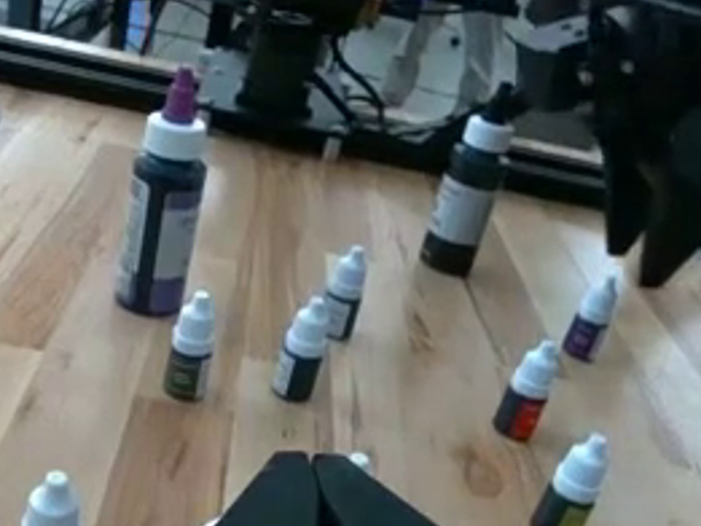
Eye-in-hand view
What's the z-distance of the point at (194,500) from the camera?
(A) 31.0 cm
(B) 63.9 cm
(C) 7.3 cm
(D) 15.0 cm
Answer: A
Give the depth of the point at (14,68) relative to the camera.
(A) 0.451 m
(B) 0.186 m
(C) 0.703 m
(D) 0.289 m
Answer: C
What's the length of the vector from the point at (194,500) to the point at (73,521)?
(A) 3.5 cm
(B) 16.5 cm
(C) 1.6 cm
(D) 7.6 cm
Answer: D
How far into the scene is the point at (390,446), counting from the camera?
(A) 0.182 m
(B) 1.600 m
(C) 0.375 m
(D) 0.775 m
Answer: C
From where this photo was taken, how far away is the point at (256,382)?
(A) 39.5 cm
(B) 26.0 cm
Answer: A
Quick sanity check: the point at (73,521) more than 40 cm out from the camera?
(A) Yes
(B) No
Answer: B
